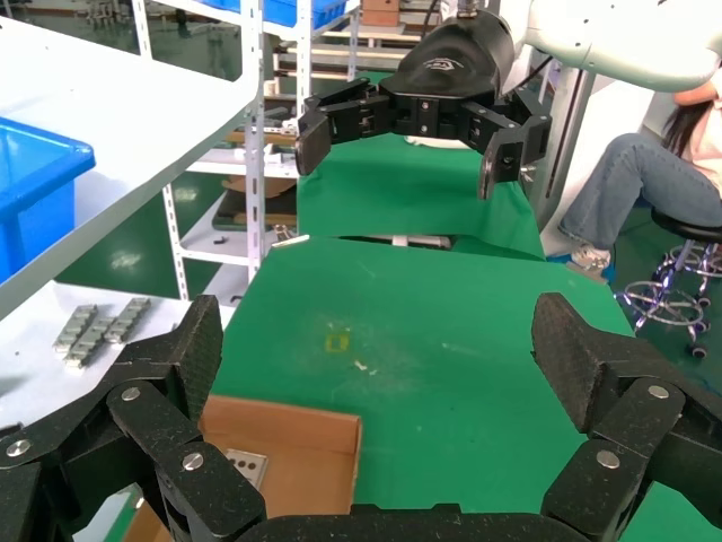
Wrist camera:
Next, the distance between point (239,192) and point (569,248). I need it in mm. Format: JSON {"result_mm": 1387}
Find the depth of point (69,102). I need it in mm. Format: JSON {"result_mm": 573}
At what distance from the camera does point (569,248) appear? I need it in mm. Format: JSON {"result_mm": 1971}
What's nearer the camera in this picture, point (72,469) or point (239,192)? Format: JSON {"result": "point (72,469)"}
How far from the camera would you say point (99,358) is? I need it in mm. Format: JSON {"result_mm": 790}
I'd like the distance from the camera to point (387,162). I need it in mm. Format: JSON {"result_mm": 1362}
